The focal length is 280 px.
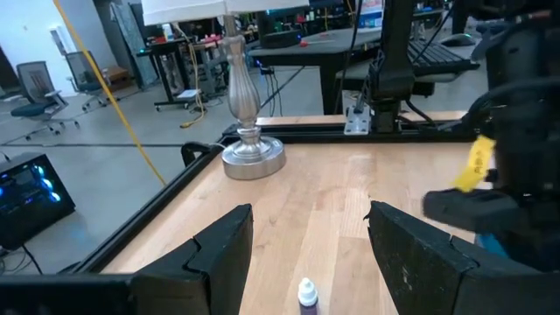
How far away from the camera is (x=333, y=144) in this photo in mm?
621

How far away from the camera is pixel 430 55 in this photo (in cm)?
81.8

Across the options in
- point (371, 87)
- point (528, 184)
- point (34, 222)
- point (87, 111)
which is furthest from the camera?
point (87, 111)

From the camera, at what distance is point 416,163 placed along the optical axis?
1.661ft

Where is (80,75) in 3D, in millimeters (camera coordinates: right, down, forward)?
(-3508, -1468, 4860)

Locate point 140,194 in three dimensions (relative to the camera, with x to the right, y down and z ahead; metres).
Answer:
(-1.165, 0.282, 2.315)

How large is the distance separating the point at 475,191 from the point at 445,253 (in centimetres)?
18.1

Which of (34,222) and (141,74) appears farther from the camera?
(141,74)

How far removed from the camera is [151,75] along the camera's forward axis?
17.999ft

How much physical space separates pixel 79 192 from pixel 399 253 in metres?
3.06

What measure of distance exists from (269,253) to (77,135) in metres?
4.77

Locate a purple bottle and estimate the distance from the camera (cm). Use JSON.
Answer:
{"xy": [306, 294], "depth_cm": 26.3}

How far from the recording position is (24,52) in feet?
15.69

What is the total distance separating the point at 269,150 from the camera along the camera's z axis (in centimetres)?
56.2

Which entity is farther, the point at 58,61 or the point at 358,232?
the point at 58,61

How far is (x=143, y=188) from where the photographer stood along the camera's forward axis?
2.40 m

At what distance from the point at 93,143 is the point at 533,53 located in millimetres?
4384

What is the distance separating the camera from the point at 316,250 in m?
0.36
